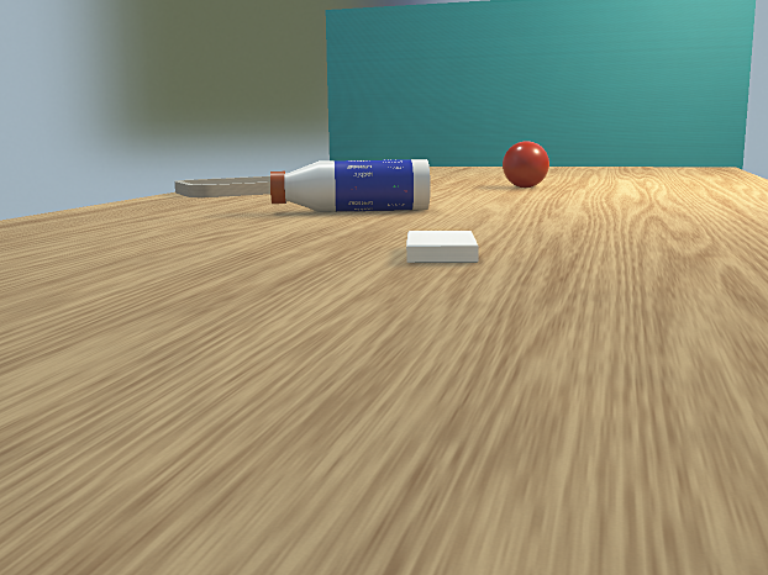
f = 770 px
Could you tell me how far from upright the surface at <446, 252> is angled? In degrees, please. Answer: 2°
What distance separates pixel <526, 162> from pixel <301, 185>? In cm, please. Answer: 33.7 cm
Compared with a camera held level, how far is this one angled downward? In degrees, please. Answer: 12°
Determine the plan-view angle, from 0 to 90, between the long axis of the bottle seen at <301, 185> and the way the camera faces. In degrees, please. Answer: 86°
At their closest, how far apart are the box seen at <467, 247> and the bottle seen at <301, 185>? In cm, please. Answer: 19.5 cm
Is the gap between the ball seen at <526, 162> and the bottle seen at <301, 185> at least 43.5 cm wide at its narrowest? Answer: no
